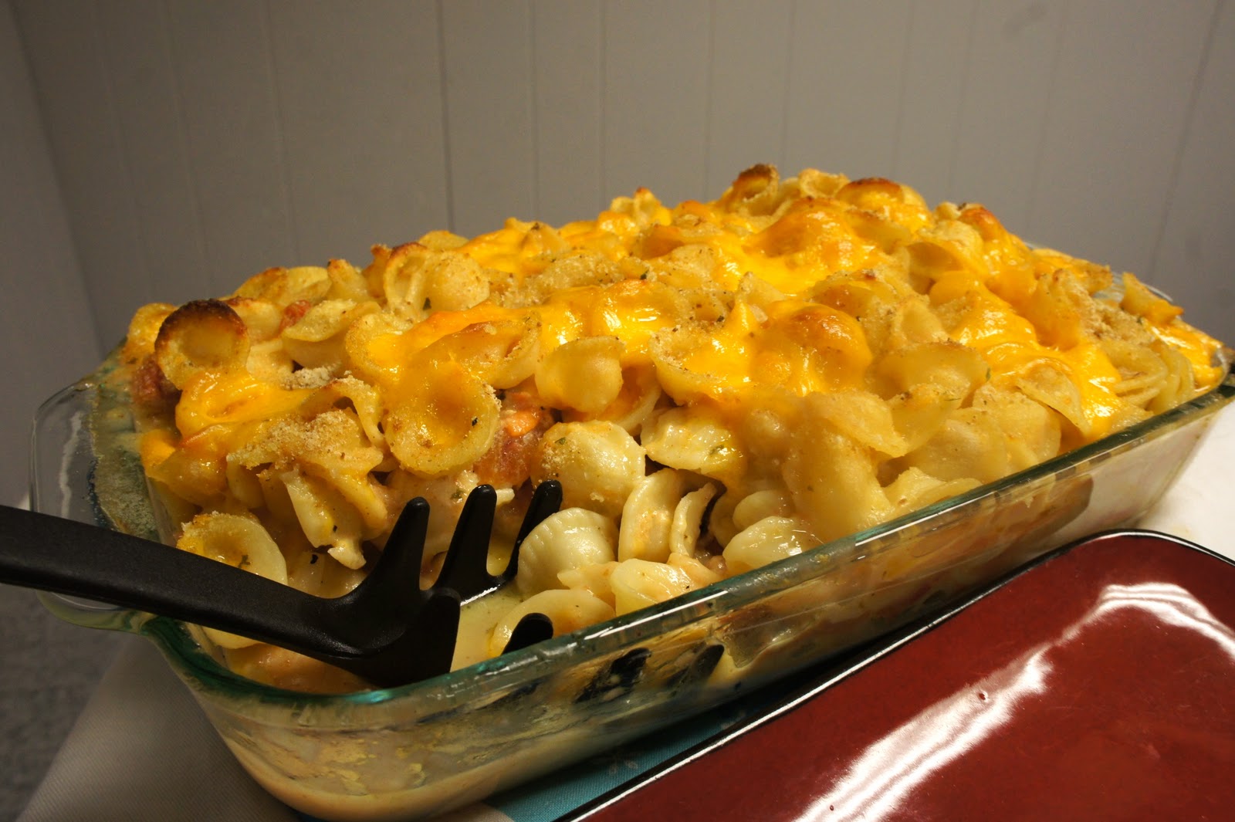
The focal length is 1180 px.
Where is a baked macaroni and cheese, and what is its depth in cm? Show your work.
Location: (634, 395)
Edge pixels: (145, 454), (1204, 336)
Size in the image = sqrt((1204 - 145)**2 + (454 - 336)**2) = 1066 px
Real size ~ 29.8 cm
Distance = focal length * real size / size in the image = 1180 * 29.8 / 1066 = 33.0 cm
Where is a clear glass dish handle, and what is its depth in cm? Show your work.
Location: (72, 492)
Edge pixels: (57, 394), (94, 626)
Size in the image = sqrt((94 - 57)**2 + (626 - 394)**2) = 235 px
Real size ~ 6.5 cm
Distance = focal length * real size / size in the image = 1180 * 6.5 / 235 = 32.6 cm
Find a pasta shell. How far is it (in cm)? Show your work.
Location: (563, 548)
Edge pixels: (515, 578), (610, 520)
Size in the image = sqrt((610 - 515)**2 + (578 - 520)**2) = 111 px
Real size ~ 2.9 cm
Distance = focal length * real size / size in the image = 1180 * 2.9 / 111 = 30.8 cm
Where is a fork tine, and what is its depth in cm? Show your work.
Location: (471, 547)
Edge pixels: (462, 599), (483, 485)
Size in the image = sqrt((483 - 462)**2 + (599 - 485)**2) = 116 px
Real size ~ 2.9 cm
Distance = focal length * real size / size in the image = 1180 * 2.9 / 116 = 29.5 cm
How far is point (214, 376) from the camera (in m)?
0.335
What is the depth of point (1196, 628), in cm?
31.3
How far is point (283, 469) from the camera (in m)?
0.300
